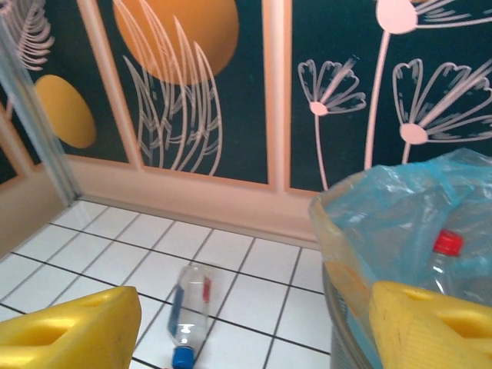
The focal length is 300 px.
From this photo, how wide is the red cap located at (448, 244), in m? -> 0.025 metres
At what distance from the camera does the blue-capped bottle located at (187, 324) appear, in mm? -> 470 millimetres
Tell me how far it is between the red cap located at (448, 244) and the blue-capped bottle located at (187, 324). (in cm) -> 37.4 centimetres
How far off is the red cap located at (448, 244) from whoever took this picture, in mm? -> 301 millimetres
